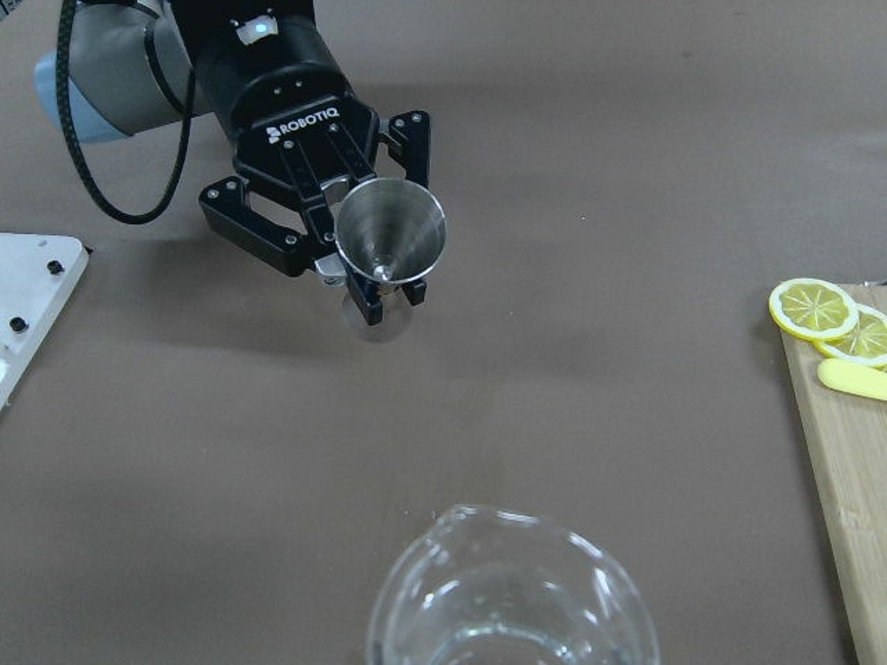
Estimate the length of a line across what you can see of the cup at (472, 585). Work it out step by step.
Physical size ≈ 14.8 cm
Endpoints: (384, 585), (634, 585)
Apparent size = 634 − 384 = 250 px
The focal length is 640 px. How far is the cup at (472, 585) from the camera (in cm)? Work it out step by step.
Depth = focal length × physical size ÷ apparent size = 640 × 14.8 ÷ 250 = 37.9 cm
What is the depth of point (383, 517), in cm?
41.1
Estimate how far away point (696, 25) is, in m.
0.739
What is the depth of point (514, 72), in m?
0.701
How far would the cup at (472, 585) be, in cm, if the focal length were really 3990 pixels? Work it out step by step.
Depth = focal length × physical size ÷ apparent size = 3990 × 14.8 ÷ 250 = 236.2 cm
